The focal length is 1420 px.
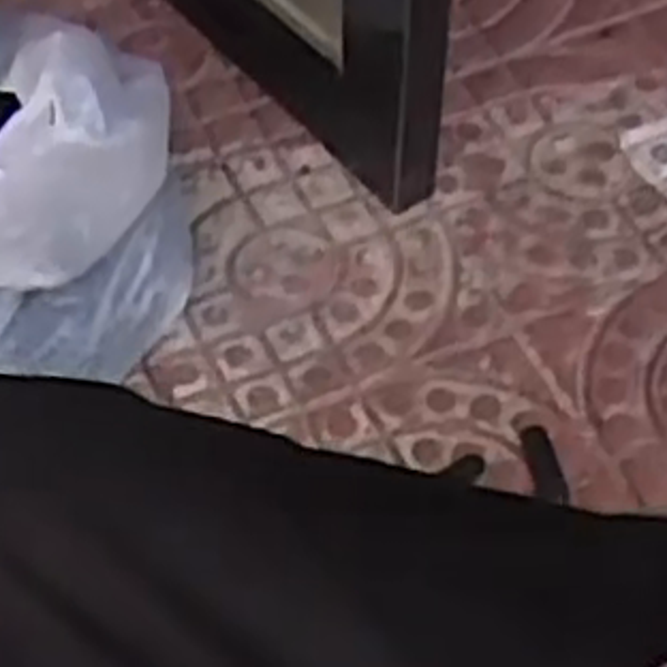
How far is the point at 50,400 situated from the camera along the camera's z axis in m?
0.491

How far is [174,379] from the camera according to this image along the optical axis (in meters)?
1.029

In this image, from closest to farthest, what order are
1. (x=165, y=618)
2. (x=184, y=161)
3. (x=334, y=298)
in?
1. (x=165, y=618)
2. (x=334, y=298)
3. (x=184, y=161)

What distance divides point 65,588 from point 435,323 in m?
0.647

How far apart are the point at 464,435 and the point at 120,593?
58.2 centimetres

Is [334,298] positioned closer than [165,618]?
No

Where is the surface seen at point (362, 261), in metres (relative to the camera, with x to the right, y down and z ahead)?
(0.021, -0.054, 1.096)

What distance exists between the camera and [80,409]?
491 mm

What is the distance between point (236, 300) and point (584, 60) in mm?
408

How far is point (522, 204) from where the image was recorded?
1164 millimetres

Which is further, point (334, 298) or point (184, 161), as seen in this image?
point (184, 161)

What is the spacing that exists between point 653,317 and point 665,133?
0.229 meters

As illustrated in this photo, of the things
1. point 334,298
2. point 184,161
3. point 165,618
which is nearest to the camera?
point 165,618

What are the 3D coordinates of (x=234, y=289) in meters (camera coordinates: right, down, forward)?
(-0.076, -0.033, 1.094)

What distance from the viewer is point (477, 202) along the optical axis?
116.3 centimetres

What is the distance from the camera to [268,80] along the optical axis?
1.117 m

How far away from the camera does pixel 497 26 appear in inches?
52.77

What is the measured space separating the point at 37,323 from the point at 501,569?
0.564 m

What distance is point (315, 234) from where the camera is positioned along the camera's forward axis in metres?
1.113

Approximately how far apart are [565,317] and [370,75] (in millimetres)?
240

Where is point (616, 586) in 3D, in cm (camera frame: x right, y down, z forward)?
(9.2, 8.2, 46.4)

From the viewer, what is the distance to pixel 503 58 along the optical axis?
130.4 cm

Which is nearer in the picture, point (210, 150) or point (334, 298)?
point (334, 298)
